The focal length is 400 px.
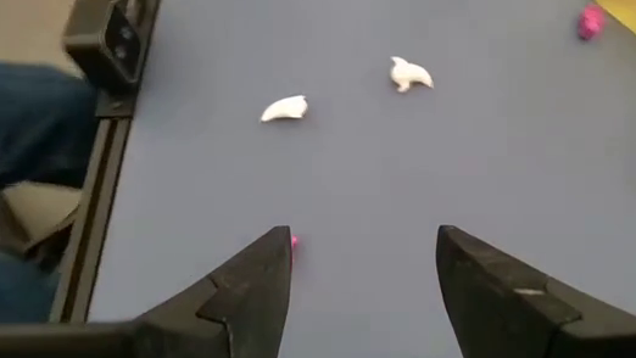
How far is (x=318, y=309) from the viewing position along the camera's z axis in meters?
0.233

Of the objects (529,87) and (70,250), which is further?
(529,87)

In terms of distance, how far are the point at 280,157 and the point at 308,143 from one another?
0.022 m

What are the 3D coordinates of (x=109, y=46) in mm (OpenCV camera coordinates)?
(-132, -83, 254)

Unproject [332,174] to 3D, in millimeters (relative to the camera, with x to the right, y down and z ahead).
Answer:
(10, -3, 271)

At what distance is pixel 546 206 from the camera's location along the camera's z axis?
0.850 ft

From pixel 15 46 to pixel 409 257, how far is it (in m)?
1.512

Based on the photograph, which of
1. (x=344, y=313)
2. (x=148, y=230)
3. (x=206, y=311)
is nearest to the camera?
(x=206, y=311)

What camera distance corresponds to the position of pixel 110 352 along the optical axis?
0.036m

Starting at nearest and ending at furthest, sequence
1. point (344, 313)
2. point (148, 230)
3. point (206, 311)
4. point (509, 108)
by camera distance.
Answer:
1. point (206, 311)
2. point (344, 313)
3. point (148, 230)
4. point (509, 108)

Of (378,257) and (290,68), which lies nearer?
(378,257)

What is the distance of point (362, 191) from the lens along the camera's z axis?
265mm

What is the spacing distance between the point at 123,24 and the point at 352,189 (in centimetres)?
19.0

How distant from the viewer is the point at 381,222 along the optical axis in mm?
256

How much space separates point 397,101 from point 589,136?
0.463ft

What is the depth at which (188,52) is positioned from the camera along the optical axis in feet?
1.035

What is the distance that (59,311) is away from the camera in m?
0.235

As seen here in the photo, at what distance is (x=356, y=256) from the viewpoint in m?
0.246

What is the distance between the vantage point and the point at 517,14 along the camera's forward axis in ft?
1.091

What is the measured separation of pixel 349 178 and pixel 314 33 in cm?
13.2

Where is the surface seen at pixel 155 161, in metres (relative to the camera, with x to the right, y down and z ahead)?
(-0.111, -0.012, 0.276)

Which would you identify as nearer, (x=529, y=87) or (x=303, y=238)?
(x=303, y=238)

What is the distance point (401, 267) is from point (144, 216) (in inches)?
6.56
